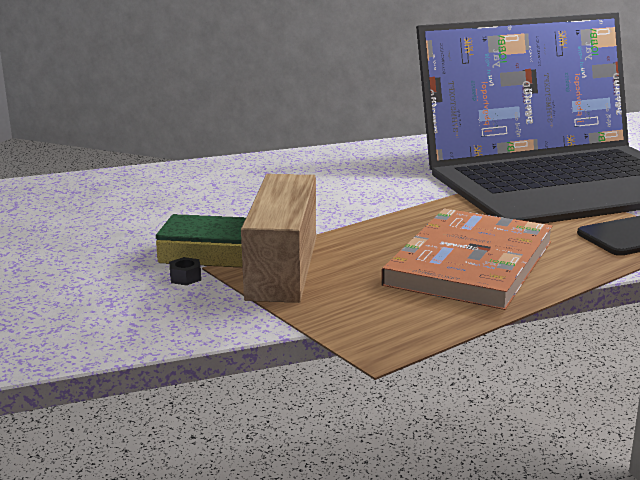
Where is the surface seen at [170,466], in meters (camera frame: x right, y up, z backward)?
(-0.318, -0.482, -1.987)

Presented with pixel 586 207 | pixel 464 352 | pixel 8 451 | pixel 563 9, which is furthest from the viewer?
pixel 563 9

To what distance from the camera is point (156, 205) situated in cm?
120.2

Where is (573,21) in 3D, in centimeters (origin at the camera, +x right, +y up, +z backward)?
(36.5, 31.5, -134.5)

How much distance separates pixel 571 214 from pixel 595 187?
10.1 centimetres

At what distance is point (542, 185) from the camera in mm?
1220

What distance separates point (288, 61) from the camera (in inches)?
141.66

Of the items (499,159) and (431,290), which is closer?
(431,290)

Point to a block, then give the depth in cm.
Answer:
(279, 238), 90.7 cm

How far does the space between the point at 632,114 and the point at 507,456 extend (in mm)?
807

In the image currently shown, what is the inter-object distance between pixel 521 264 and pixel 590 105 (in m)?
0.489

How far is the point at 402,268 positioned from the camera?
3.146 ft

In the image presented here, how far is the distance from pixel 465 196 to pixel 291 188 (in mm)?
290

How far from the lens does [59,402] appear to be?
2.671ft

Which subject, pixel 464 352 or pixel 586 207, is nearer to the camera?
pixel 586 207

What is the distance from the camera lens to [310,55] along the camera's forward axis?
355.2cm

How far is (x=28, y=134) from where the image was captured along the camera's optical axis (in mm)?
4260

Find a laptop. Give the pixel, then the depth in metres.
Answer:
(530, 116), 1.333 metres

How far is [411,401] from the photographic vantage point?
221.6 centimetres
